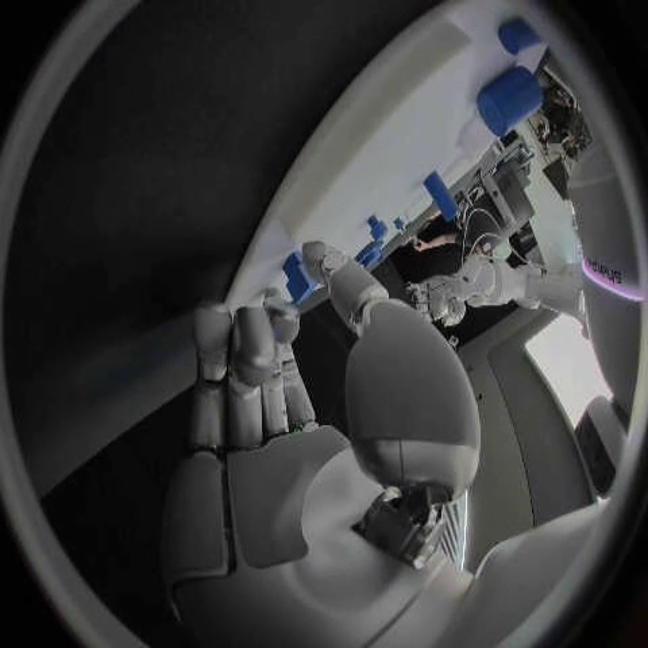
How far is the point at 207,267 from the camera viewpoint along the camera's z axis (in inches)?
3.34

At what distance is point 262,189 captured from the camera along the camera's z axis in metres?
0.071

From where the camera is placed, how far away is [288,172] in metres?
0.071

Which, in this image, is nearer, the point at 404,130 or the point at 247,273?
the point at 404,130

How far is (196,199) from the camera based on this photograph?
0.051 meters

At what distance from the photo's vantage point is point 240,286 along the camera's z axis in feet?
0.378

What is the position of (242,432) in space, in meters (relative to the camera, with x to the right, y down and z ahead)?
(-0.037, 0.043, 0.078)

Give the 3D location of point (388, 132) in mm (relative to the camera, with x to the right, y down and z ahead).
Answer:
(27, -59, 53)

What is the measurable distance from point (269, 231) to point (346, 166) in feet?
0.152

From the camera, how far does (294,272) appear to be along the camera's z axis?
0.124m

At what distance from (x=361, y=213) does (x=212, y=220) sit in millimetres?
88

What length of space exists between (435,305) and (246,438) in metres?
0.456

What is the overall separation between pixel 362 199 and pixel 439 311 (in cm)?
40.2

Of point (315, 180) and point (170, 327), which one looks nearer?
point (315, 180)

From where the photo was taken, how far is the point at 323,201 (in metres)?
0.070

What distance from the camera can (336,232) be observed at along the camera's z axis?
0.109 meters

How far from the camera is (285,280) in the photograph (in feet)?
0.522

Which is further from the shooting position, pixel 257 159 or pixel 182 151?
pixel 257 159

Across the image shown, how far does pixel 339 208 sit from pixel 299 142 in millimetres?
33

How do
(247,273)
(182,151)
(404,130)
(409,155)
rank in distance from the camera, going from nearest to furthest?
(182,151)
(404,130)
(409,155)
(247,273)

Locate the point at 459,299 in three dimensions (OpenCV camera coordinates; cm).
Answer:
(34.8, -4.7, 37.0)

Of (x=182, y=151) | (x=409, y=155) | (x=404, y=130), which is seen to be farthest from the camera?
(x=409, y=155)

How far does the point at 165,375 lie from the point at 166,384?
24 mm
